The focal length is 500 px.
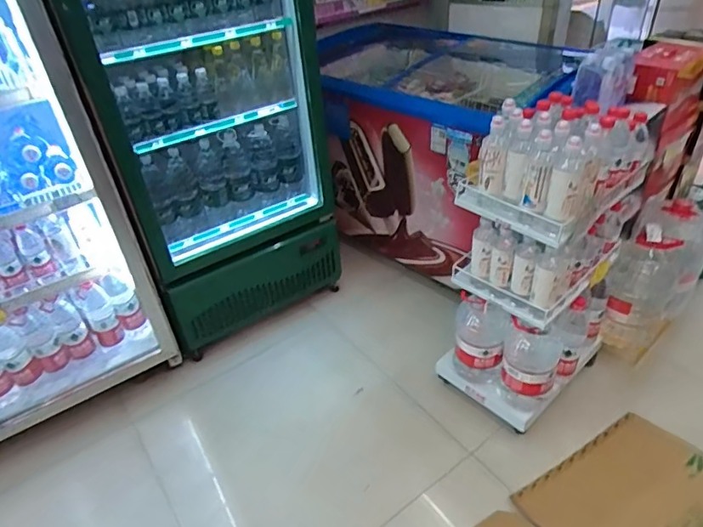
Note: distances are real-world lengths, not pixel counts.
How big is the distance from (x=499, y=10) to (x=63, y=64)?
1664 mm

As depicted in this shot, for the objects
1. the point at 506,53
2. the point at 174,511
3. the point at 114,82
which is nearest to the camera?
the point at 114,82

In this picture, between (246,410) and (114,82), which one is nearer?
(114,82)

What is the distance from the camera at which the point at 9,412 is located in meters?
1.534

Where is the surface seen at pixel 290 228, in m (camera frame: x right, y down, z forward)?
(-0.230, -0.132, 1.889)

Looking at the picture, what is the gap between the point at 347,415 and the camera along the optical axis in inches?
67.92

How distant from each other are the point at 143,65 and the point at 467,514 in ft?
5.438

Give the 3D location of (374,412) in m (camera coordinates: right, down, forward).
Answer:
(0.077, 0.503, 1.697)

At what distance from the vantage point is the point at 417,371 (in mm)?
1738

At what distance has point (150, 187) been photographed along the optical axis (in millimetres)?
1615

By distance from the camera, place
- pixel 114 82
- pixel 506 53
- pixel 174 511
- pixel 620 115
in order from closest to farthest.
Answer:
pixel 620 115, pixel 114 82, pixel 174 511, pixel 506 53

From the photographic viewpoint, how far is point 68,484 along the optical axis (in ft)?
5.121

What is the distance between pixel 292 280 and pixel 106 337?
67.2cm

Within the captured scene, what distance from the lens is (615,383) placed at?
5.660ft

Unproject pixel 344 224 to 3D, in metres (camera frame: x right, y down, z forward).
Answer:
(-0.030, -0.169, 2.205)

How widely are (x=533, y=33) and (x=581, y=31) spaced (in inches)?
16.09

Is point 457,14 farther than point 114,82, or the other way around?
point 457,14

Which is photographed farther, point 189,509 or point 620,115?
point 189,509

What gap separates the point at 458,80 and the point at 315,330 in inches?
48.23

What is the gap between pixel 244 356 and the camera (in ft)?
6.094

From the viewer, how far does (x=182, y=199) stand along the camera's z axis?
170.3 centimetres

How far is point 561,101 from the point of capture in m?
1.265

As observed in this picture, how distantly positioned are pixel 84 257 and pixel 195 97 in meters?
0.620
